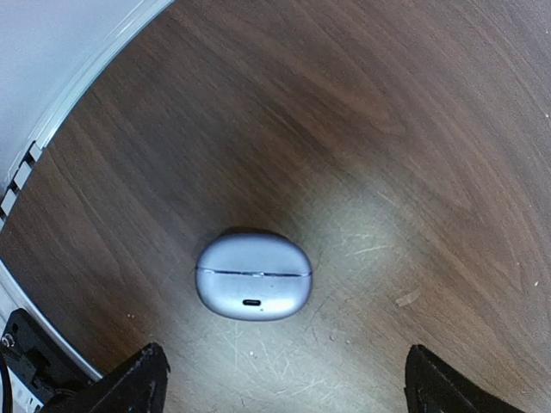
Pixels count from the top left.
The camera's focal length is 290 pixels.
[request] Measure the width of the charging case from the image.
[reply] ~2.3 inches.
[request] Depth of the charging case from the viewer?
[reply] ~5.7 inches.
